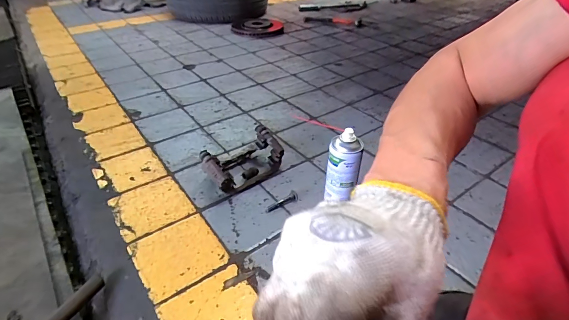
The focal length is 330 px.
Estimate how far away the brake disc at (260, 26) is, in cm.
173.8
